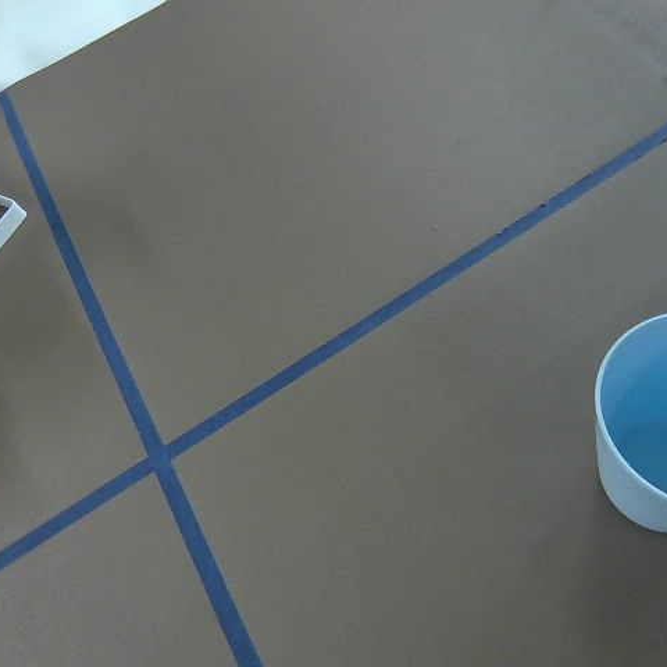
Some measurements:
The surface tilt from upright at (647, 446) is 84 degrees.
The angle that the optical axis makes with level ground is 57 degrees.
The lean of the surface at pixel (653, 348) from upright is 10 degrees.
